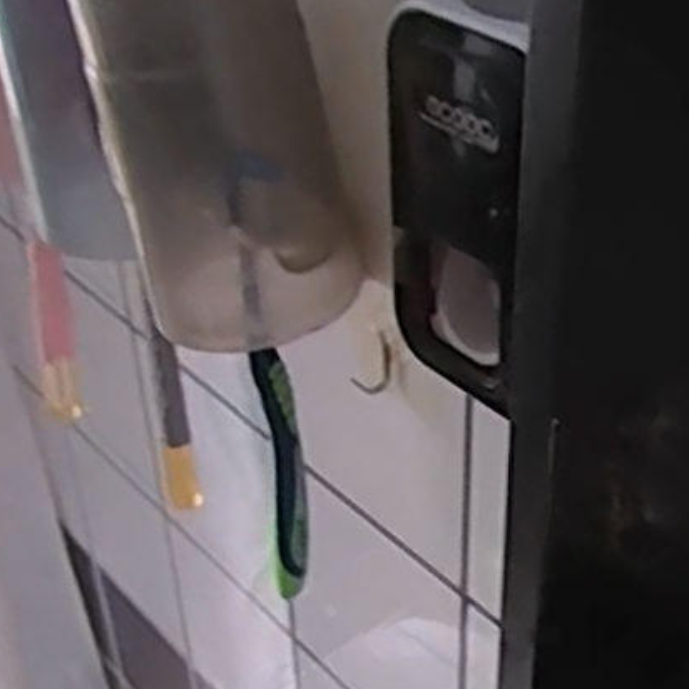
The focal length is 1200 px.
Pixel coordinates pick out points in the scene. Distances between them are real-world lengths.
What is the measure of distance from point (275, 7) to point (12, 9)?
9.7 centimetres

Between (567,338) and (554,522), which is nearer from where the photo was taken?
(567,338)

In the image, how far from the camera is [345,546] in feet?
3.833

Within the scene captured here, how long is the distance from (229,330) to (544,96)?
6.10 inches

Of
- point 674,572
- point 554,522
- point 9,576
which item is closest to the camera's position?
point 554,522

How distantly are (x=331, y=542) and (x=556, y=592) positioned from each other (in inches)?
33.81

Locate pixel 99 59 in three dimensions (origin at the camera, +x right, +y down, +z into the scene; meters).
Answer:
(-0.065, -0.076, 0.337)

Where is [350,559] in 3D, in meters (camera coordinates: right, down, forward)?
(0.006, 0.213, 1.178)

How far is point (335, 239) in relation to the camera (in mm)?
375

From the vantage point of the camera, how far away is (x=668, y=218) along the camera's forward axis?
0.847ft

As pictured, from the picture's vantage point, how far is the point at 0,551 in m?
1.046

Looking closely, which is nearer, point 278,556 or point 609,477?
point 609,477

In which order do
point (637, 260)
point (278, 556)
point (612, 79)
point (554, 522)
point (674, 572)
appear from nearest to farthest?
1. point (612, 79)
2. point (637, 260)
3. point (554, 522)
4. point (674, 572)
5. point (278, 556)

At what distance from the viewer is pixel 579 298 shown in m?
0.258

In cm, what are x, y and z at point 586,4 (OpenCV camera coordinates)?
(4.4, -6.2, 22.1)

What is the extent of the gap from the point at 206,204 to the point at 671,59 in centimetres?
18.0

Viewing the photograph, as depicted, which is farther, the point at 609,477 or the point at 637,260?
the point at 609,477

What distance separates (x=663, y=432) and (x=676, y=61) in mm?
104

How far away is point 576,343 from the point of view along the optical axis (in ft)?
0.868

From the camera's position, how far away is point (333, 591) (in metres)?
1.203

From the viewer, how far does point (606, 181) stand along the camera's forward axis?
0.799 feet

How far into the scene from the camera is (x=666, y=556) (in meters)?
0.335
